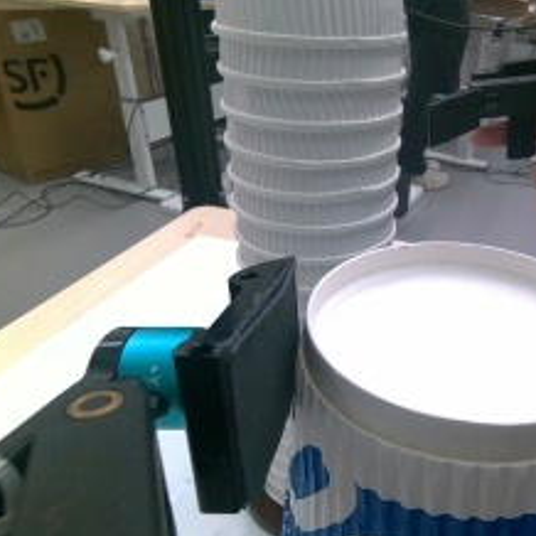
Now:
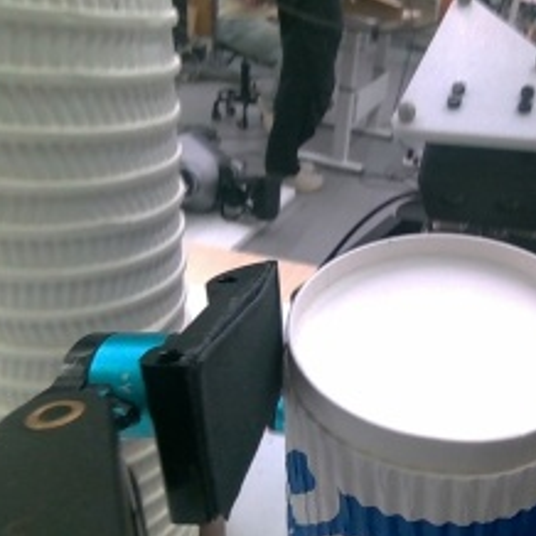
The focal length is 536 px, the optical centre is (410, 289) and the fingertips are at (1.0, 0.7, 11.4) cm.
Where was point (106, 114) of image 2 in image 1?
[364, 110]
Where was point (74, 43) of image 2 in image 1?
[352, 60]
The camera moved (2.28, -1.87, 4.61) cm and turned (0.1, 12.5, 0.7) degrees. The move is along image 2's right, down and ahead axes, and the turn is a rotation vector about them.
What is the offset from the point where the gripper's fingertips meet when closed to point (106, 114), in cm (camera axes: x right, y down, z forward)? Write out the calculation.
In image 1: (364, 110)
Lens distortion: small
With the camera's turn undone = (364, 110) rotated by (-0.1, -12.5, -0.7) degrees = (240, 104)
Parallax in x = 240 - 106 = 134 px
Pixels from centre = 240 - 410 = -170 px
Depth = (focal length * move right - pixels from centre * move ahead) / parallax = (536 * 2.28 - (-170) * 4.61) / 134 = (1222.08 - (-783.7)) / 134 = 2005.78 / 134 = 15.0 cm
Right of the camera = (x - centre x) * depth / focal length = (106 - 410) * 15.0 / 536 = -8.5 cm
Down from the camera = (y - centre y) * depth / focal length = (114 - 289) * 15.0 / 536 = -4.9 cm
From the fingertips = (right, down, depth) - fingertips = (-8.5, -4.9, 15.0) - (1.0, 0.7, 11.4) = (-9.5, -5.6, 3.6) cm
If I closed now, would that point be between the fingertips? no
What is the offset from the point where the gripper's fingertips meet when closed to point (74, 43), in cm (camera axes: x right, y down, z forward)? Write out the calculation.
In image 1: (352, 60)
Lens distortion: small
With the camera's turn undone = (352, 60) rotated by (-0.1, -12.5, -0.7) degrees = (226, 51)
Parallax in x = 226 - 74 = 152 px
Pixels from centre = 226 - 410 = -184 px
Depth = (focal length * move right - pixels from centre * move ahead) / parallax = (536 * 2.28 - (-184) * 4.61) / 152 = (1222.08 - (-848.24)) / 152 = 2070.32 / 152 = 13.6 cm
Right of the camera = (x - centre x) * depth / focal length = (74 - 410) * 13.6 / 536 = -8.5 cm
Down from the camera = (y - centre y) * depth / focal length = (43 - 289) * 13.6 / 536 = -6.2 cm
From the fingertips = (right, down, depth) - fingertips = (-8.5, -6.2, 13.6) - (1.0, 0.7, 11.4) = (-9.5, -6.9, 2.2) cm
If I closed now, would that point be between the fingertips? no
